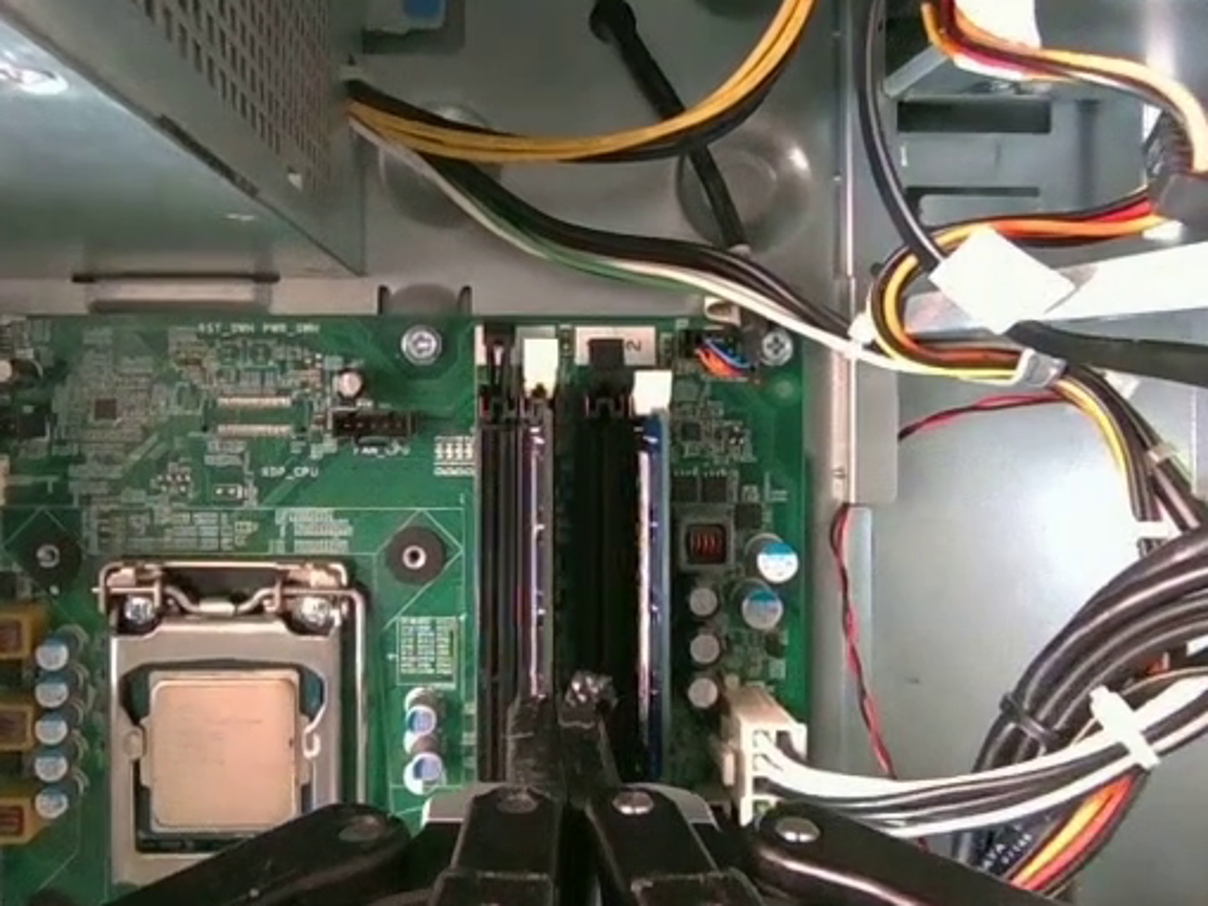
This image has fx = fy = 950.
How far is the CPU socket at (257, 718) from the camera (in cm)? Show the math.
Real size ≈ 5.0 cm
Opposite edges: (113, 725), (364, 714)
Apparent size = sqrt((364 - 113)^2 + (725 - 714)^2) = 251 px
Distance from the camera = focal length * real size / apparent size = 950 * 5.0 / 251 = 18.9 cm
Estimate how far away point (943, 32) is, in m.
0.151
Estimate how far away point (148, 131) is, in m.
0.079
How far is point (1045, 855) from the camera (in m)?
0.143
